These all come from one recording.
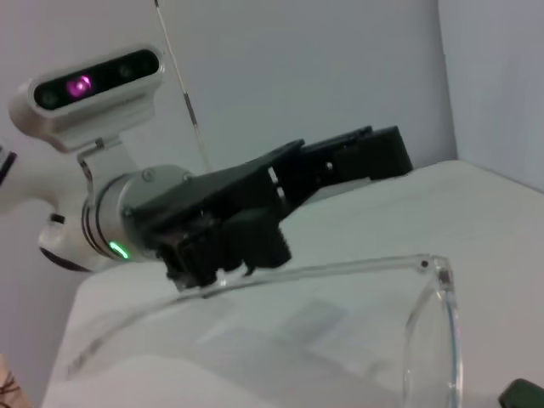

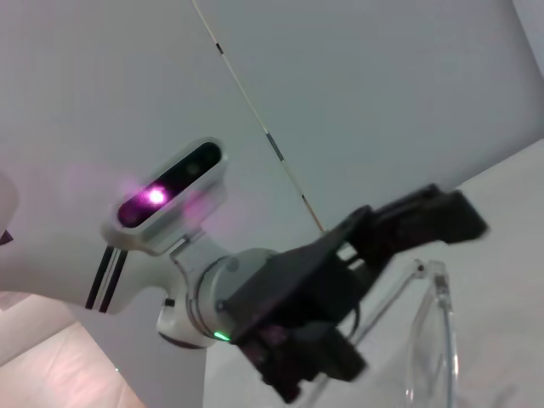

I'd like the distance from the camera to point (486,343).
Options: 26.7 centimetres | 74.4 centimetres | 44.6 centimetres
44.6 centimetres
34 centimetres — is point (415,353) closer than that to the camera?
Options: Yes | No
No
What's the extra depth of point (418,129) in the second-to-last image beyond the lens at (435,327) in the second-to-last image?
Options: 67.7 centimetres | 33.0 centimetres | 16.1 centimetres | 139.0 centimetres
33.0 centimetres
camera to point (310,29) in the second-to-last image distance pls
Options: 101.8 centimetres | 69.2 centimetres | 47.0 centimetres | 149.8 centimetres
69.2 centimetres
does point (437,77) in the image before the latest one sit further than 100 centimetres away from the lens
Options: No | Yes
No
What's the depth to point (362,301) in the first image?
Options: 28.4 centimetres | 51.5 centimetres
51.5 centimetres
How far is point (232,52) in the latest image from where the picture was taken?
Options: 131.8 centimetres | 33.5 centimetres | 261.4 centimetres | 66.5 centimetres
66.5 centimetres
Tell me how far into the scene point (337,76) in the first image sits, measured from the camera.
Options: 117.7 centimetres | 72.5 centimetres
72.5 centimetres
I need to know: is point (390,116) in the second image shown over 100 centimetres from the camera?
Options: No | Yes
No
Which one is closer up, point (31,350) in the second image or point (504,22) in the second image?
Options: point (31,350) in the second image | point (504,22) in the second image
point (504,22) in the second image
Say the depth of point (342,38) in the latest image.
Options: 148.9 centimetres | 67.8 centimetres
67.8 centimetres
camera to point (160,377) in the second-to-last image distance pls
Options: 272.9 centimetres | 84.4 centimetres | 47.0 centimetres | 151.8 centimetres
47.0 centimetres
